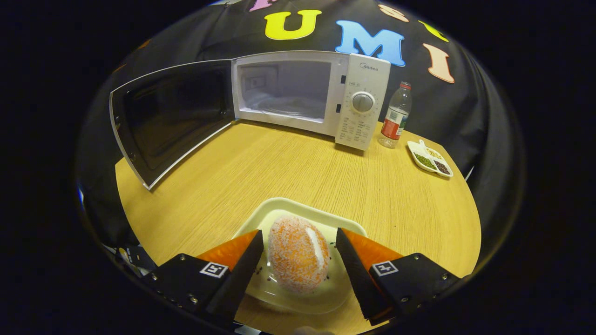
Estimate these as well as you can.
**How much distance separates the camera from the spot at pixel [272, 178] (centimeters)? No need to be exact. Tell me briefly.**
Somewhere near 25 centimeters.

**How far is the spot at pixel [176, 164] from where the picture was taken (centimeters)? No need to be exact. Tell me briefly.**
25 centimeters or so.

**Please report the distance between the lens and the spot at pixel [366, 146]. Give it in centimeters. No need to be exact. Tell me briefly.**
The camera is 32 centimeters from the spot at pixel [366, 146].

**Distance of the spot at pixel [278, 205] from the lens (centimeters)? No need to be exact. Tell me briefly.**
20 centimeters from the camera.

**Is it the spot at pixel [383, 200] or the spot at pixel [204, 203] that's closer to the camera? Tell me briefly.**
The spot at pixel [204, 203] is the nearer one.

